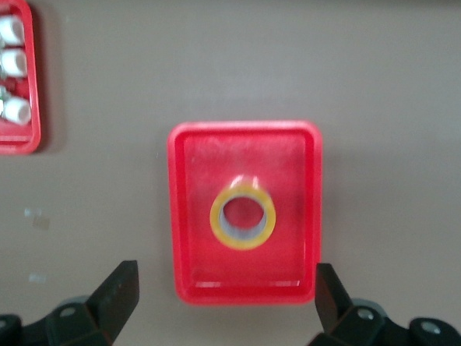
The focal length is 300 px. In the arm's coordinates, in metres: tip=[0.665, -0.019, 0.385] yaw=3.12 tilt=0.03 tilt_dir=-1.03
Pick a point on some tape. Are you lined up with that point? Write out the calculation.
Tape: at (243, 220)
Going straight down, the gripper lands at: (245, 173)
Error right in the picture ≈ -0.005 m
Error up in the picture ≈ -0.087 m
Picture right, in the arm's axes = (cos(yaw), sin(yaw)) = (cos(3.12), sin(3.12)) = (-1.000, 0.022)
Picture up, in the arm's axes = (-sin(yaw), cos(yaw)) = (-0.022, -1.000)
Move = error right × picture right + error up × picture up = -0.005 × (-1.000, 0.022) + (-0.087) × (-0.022, -1.000) = (0.007, 0.087) m
New position = tip + move = (0.665, -0.019) + (0.007, 0.087) = (0.672, 0.068) m
Distance to move = √(0.007² + 0.087²) = 0.087 m
Lined up (within 0.02 m)? 0.087 ≥ 0.02, so no
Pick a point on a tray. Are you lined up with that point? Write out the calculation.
Tray: at (190, 206)
Going straight down, the gripper lands at: (245, 173)
Error right in the picture ≈ -0.103 m
Error up in the picture ≈ -0.059 m
Picture right, in the arm's axes = (cos(yaw), sin(yaw)) = (cos(3.12), sin(3.12)) = (-1.000, 0.022)
Picture up, in the arm's axes = (-sin(yaw), cos(yaw)) = (-0.022, -1.000)
Move = error right × picture right + error up × picture up = -0.103 × (-1.000, 0.022) + (-0.059) × (-0.022, -1.000) = (0.104, 0.057) m
New position = tip + move = (0.665, -0.019) + (0.104, 0.057) = (0.769, 0.038) m
Distance to move = √(0.104² + 0.057²) = 0.119 m
Lined up (within 0.02 m)? 0.119 ≥ 0.02, so no
